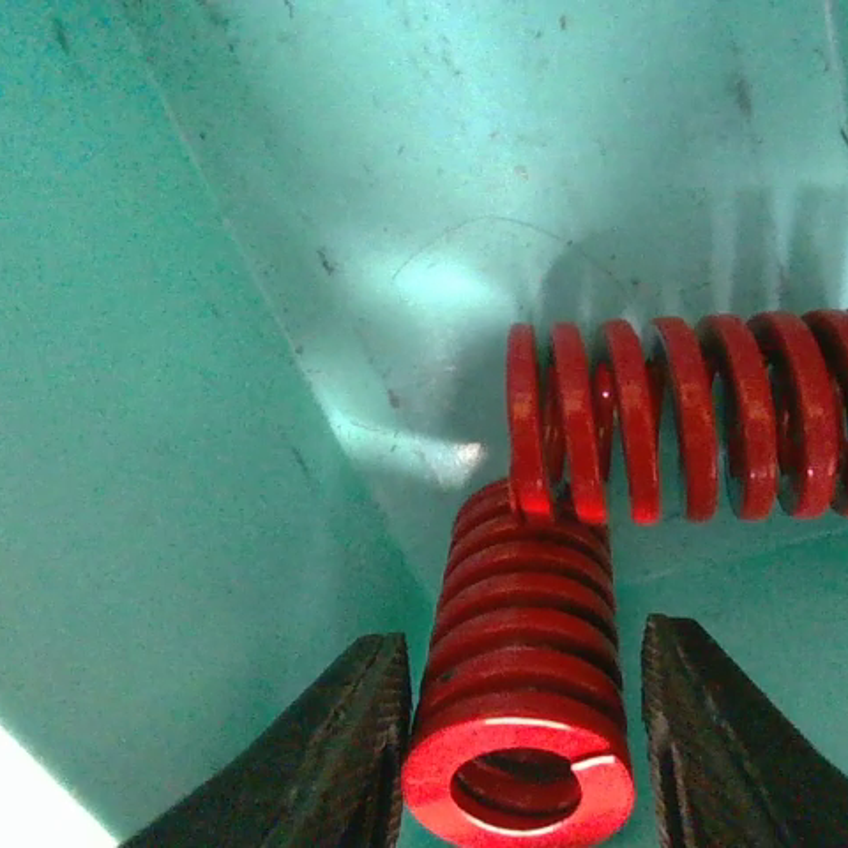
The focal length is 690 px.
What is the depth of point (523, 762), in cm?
9.5
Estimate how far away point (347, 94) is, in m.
0.096
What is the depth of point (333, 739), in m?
0.063
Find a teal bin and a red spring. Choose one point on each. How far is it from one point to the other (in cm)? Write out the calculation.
Teal bin: pixel (257, 230), depth: about 10.5 cm
Red spring: pixel (516, 741), depth: about 8.2 cm
Gap in the image plane: about 7.8 cm
Depth gap = 10.5 - 8.2 = 2.3 cm
Straight-line distance = sqrt(gap in the image plane^2 + depth gap^2) = sqrt(7.8^2 + 2.3^2) = 8.1 cm
